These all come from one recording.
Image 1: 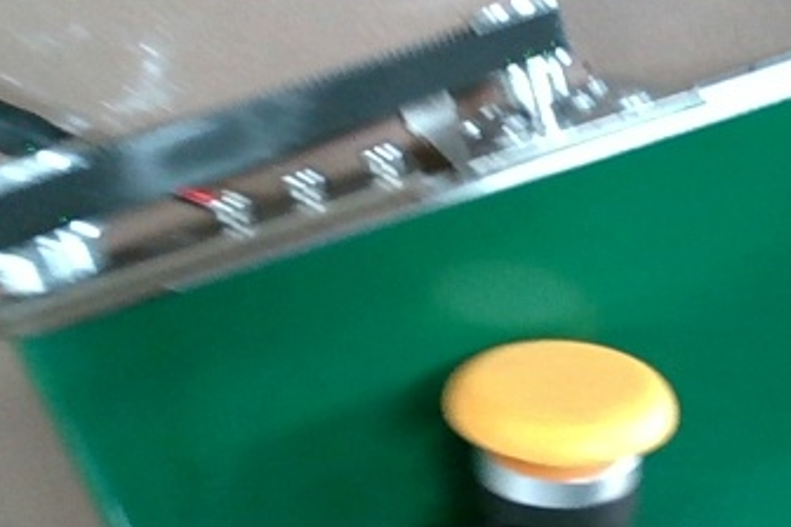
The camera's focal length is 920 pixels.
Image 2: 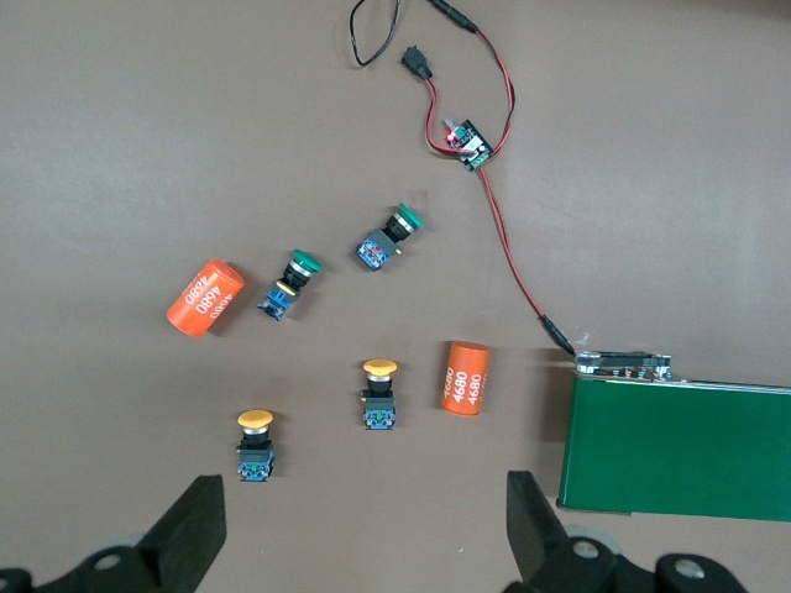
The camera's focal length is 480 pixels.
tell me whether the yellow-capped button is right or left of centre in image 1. Right
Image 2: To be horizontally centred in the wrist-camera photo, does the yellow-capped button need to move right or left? Right
